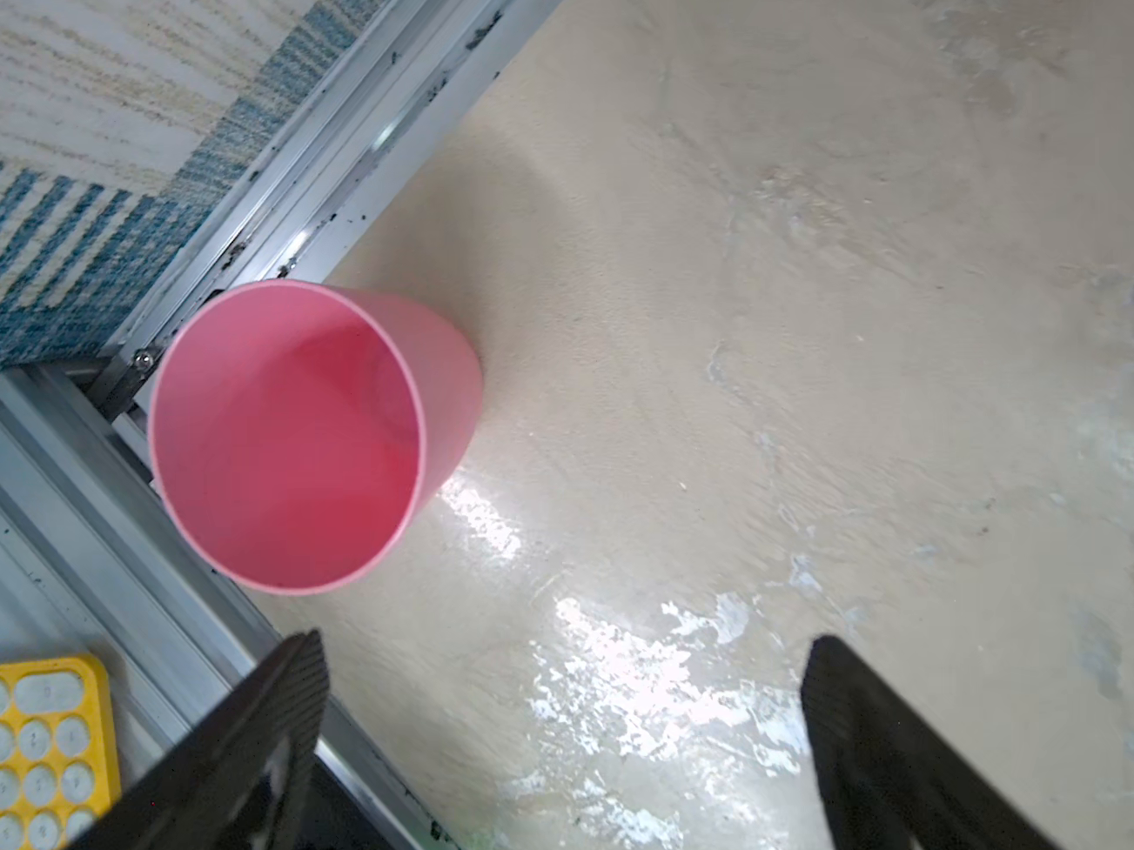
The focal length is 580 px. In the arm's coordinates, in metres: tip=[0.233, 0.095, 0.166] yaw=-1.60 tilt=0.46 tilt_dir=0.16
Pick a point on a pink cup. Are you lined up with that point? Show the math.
Pink cup: at (301, 437)
Spot straight below the gripper: (599, 456)
Gap right in the image ≈ -0.106 m
Gap up in the image ≈ 0.015 m
Image right, in the arm's axes = (cos(yaw), sin(yaw)) = (cos(-1.60), sin(-1.60)) = (-0.029, -1.000)
Image up, in the arm's axes = (-sin(yaw), cos(yaw)) = (1.000, -0.029)
Move = gap right · image right + gap up · image up = -0.106 · (-0.029, -1.000) + 0.015 · (1.000, -0.029) = (0.018, 0.106) m
Goal = tip + move = (0.233, 0.095) + (0.018, 0.106) = (0.251, 0.201) m
Length of the move = √(0.018² + 0.106²) = 0.108 m
Lined up (within 0.02 m)? 0.108 ≥ 0.02, so no
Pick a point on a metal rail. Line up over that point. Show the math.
Metal rail: at (336, 130)
Spot straight below the gripper: (599, 456)
Gap right in the image ≈ -0.133 m
Gap up in the image ≈ 0.145 m
Image right, in the arm's axes = (cos(yaw), sin(yaw)) = (cos(-1.60), sin(-1.60)) = (-0.029, -1.000)
Image up, in the arm's axes = (-sin(yaw), cos(yaw)) = (1.000, -0.029)
Move = gap right · image right + gap up · image up = -0.133 · (-0.029, -1.000) + 0.145 · (1.000, -0.029) = (0.149, 0.129) m
Goal = tip + move = (0.233, 0.095) + (0.149, 0.129) = (0.382, 0.224) m
Length of the move = √(0.149² + 0.129²) = 0.197 m
Lined up already (within 0.02 m)? 0.197 ≥ 0.02, so no
